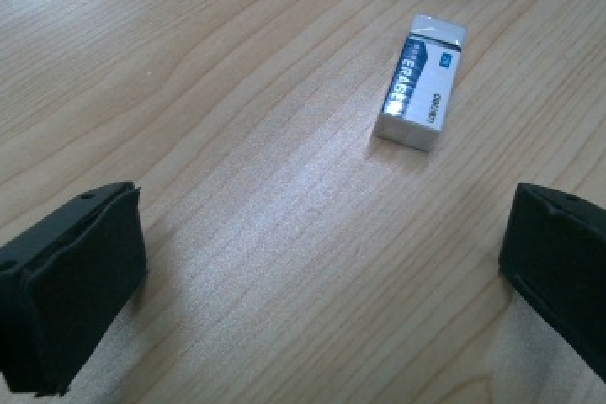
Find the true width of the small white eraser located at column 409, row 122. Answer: around 17 mm
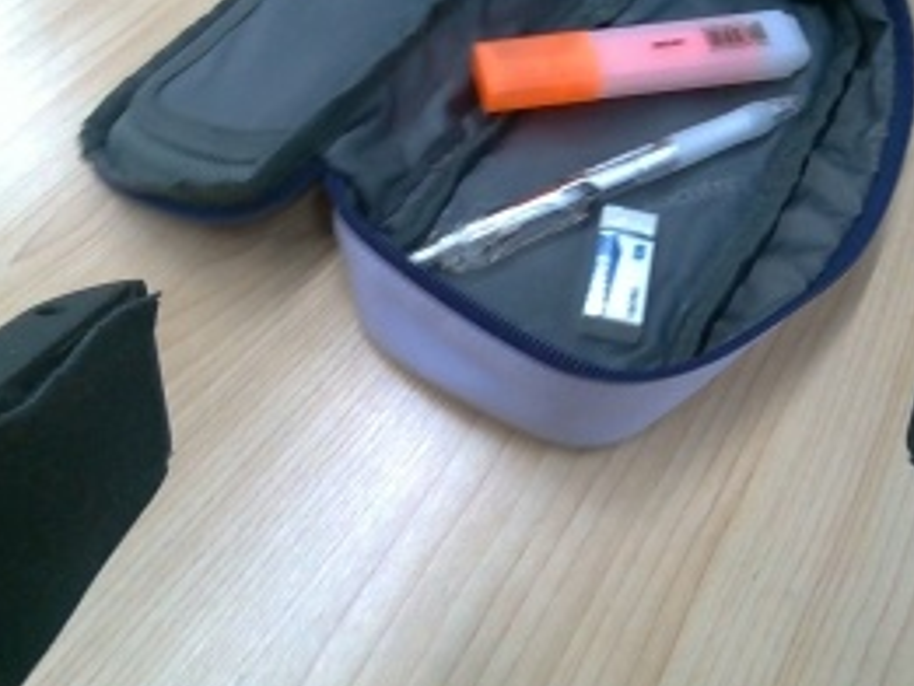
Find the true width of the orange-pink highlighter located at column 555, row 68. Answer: around 25 mm
